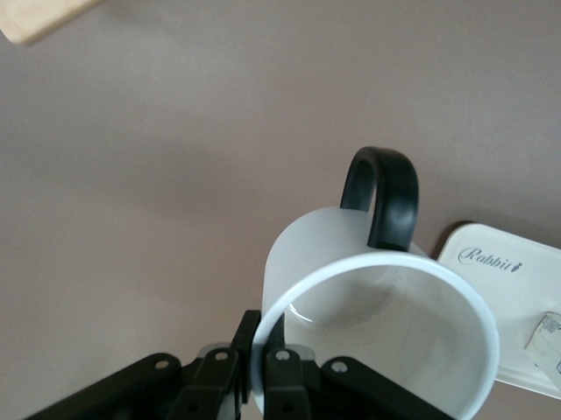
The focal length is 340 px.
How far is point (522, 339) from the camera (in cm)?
49.9
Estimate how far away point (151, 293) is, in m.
0.516
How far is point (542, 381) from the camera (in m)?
0.519
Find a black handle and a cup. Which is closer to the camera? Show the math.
Black handle: at (384, 171), depth: about 12.2 cm
Cup: at (357, 292), depth: about 20.5 cm
Comparison: 12.2 < 20.5
Closer: black handle
